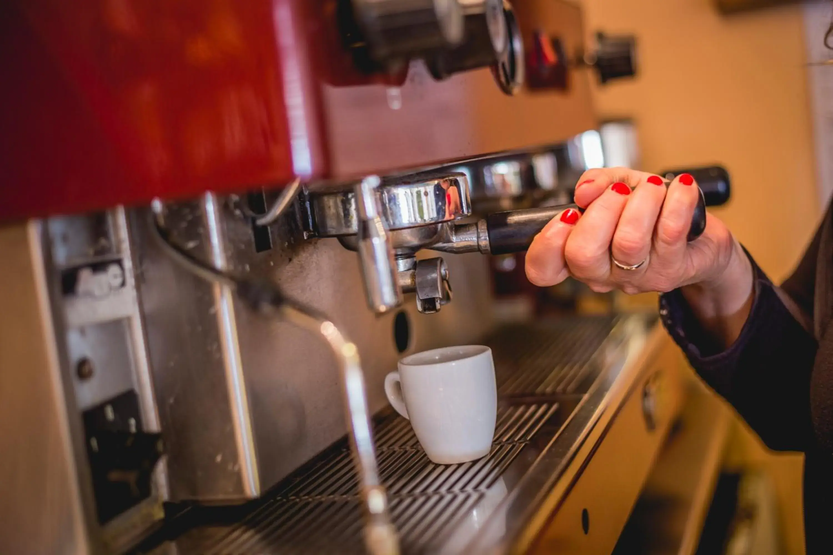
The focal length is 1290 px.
depth to the white espresso cup at 447,401 (mm): 703
viewer distance to the surface at 489,194 (mm): 1041
the surface at 354,300 vs the surface at 394,100 depth delta (mm): 164
the white espresso cup at 447,401 ↔ the surface at 354,300 distance (mm): 138
camera depth of the surface at 412,128 (mm): 668
distance from the surface at 412,128 to the surface at 489,194 (mm): 378
